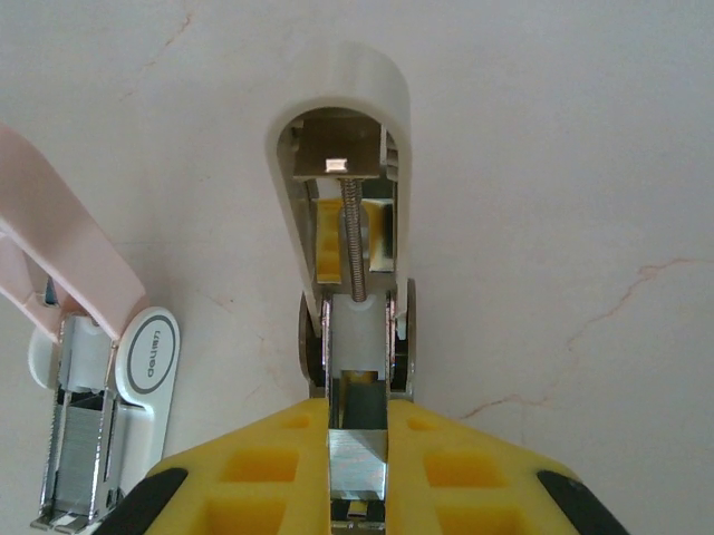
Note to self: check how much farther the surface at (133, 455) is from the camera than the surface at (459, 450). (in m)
0.048 m

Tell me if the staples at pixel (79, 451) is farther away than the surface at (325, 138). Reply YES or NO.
YES

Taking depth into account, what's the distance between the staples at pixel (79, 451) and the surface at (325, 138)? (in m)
0.106 m

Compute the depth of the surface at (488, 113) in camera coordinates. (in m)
0.129 m

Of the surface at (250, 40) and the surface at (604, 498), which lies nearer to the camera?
the surface at (604, 498)

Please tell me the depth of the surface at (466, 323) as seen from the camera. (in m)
0.121 m

